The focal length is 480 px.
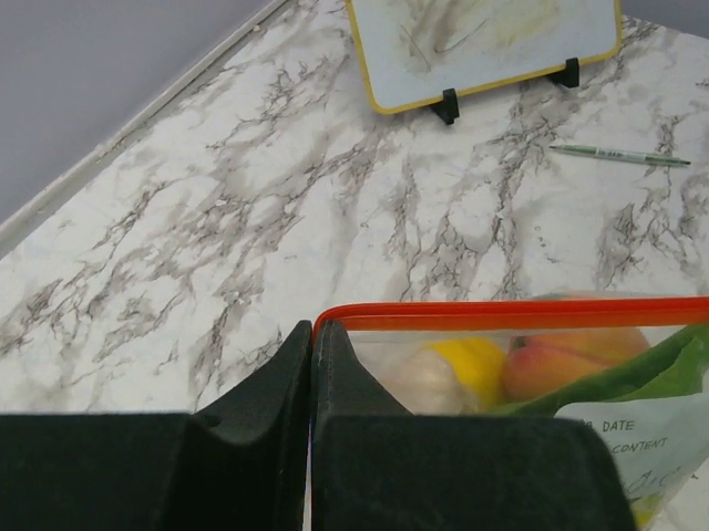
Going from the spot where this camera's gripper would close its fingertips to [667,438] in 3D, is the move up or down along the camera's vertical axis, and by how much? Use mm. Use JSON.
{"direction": "down", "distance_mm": 49}

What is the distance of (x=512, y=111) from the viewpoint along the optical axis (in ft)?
1.788

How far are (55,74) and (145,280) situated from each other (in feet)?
0.773

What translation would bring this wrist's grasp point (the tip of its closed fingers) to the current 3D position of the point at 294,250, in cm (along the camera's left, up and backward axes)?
(4.6, 3.5, -31.2)

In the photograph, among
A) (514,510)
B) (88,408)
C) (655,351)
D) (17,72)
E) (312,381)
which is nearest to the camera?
(514,510)

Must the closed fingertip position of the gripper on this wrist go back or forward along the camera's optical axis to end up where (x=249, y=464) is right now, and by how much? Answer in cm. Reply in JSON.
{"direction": "back", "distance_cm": 10.4}

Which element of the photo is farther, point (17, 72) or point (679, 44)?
point (679, 44)

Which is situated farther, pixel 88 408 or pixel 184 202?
pixel 184 202

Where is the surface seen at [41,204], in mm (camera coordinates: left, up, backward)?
(337, 66, -503)

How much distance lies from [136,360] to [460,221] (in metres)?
0.323

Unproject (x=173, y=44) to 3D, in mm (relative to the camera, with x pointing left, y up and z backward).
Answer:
(224, 272, -585)

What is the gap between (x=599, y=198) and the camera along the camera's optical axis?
0.480m

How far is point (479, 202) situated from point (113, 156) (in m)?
0.404

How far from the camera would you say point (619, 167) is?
0.500m

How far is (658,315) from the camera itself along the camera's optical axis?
18.3 cm

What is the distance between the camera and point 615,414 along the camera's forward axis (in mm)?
184

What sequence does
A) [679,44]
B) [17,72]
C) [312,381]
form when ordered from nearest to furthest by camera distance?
1. [312,381]
2. [17,72]
3. [679,44]

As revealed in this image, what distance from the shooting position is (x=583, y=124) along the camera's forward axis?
0.531 meters

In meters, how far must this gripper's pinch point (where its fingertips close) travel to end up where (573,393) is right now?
0.114

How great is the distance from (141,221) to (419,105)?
0.317 metres

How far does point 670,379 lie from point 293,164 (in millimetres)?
408

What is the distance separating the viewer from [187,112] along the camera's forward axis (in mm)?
564

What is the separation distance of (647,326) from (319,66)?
1.688 feet

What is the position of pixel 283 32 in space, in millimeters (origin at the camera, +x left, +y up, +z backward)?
(95, 309, -634)

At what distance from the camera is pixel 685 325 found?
18.8 cm

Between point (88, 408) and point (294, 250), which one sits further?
point (294, 250)

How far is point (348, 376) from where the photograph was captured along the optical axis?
0.317 ft
